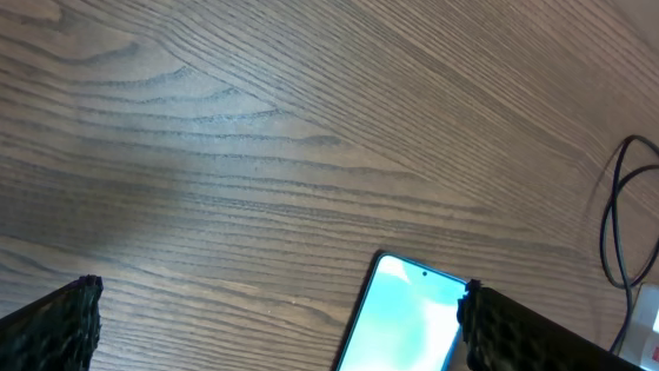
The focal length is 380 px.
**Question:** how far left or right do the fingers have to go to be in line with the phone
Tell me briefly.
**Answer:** Approximately 9.5 cm to the right.

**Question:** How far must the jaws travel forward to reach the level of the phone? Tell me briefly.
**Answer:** 15.1 cm more.

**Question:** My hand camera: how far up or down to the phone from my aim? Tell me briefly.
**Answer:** The phone is 20.1 cm down.

